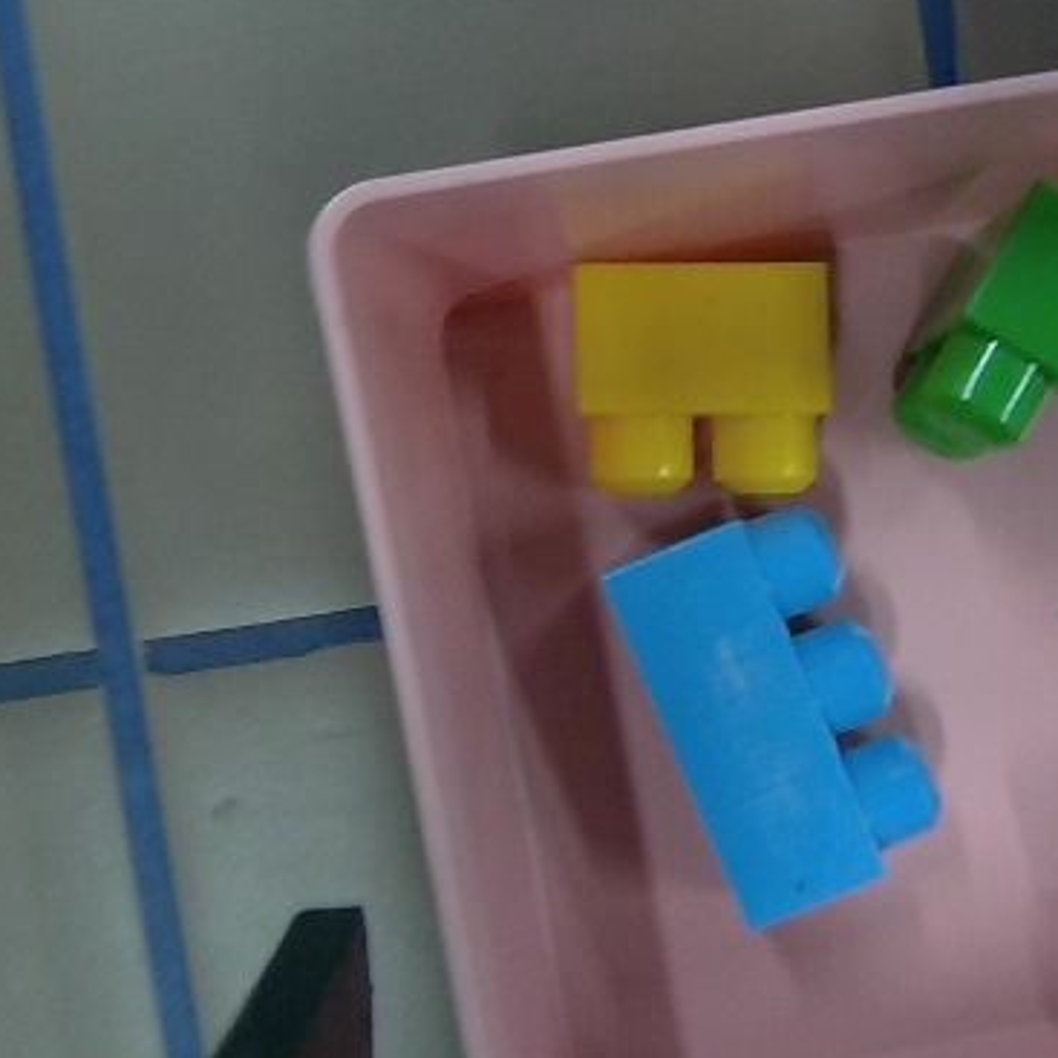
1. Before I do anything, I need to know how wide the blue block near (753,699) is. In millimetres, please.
About 56 mm.
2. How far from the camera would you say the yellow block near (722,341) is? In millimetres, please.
About 333 mm.
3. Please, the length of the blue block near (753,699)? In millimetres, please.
About 93 mm.
